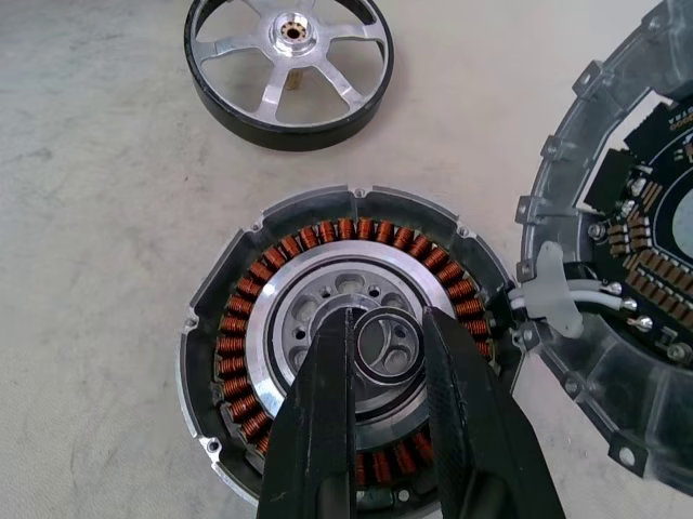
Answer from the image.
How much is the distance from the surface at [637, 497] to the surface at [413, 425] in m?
approximately 0.071m
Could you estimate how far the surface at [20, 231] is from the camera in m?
approximately 0.157m
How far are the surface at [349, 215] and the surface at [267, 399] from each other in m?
approximately 0.059m
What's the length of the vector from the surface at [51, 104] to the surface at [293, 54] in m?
approximately 0.109m
